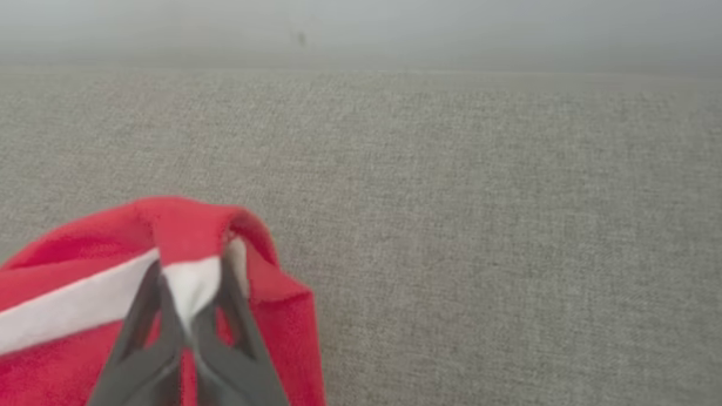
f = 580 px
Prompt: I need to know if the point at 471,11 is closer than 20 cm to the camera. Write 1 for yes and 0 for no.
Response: 0

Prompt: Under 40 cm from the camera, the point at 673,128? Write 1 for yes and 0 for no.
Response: 1

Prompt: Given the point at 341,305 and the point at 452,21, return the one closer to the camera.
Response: The point at 341,305.

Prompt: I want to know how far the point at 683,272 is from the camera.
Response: 20.1 cm.

